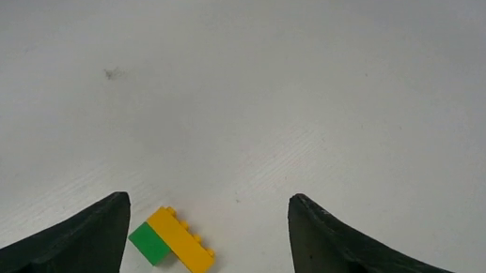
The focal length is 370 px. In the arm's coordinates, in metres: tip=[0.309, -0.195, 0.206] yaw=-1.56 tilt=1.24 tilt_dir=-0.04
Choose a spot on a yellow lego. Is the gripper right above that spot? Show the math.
Yellow lego: pixel (197, 258)
Going straight down, the gripper lands at: (187, 245)
Gap right in the image ≈ 0.010 m
Gap up in the image ≈ -0.009 m
Image right, in the arm's axes = (cos(yaw), sin(yaw)) = (cos(-1.56), sin(-1.56)) = (0.011, -1.000)
Image up, in the arm's axes = (-sin(yaw), cos(yaw)) = (1.000, 0.011)
Move = gap right × image right + gap up × image up = 0.010 × (0.011, -1.000) + (-0.009) × (1.000, 0.011) = (-0.009, -0.010) m
New position = tip + move = (0.309, -0.195) + (-0.009, -0.010) = (0.300, -0.205) m
Length of the move = √((-0.009)² + (-0.010)²) = 0.013 m
Lined up (within 0.02 m)? 0.013 < 0.02, so yes
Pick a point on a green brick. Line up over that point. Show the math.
Green brick: pixel (147, 241)
Going straight down, the gripper lands at: (187, 245)
Gap right in the image ≈ -0.032 m
Gap up in the image ≈ 0.003 m
Image right, in the arm's axes = (cos(yaw), sin(yaw)) = (cos(-1.56), sin(-1.56)) = (0.011, -1.000)
Image up, in the arm's axes = (-sin(yaw), cos(yaw)) = (1.000, 0.011)
Move = gap right × image right + gap up × image up = -0.032 × (0.011, -1.000) + 0.003 × (1.000, 0.011) = (0.003, 0.032) m
New position = tip + move = (0.309, -0.195) + (0.003, 0.032) = (0.312, -0.163) m
Length of the move = √(0.003² + 0.032²) = 0.032 m
Lined up before moving (within 0.02 m)? 0.032 ≥ 0.02, so no
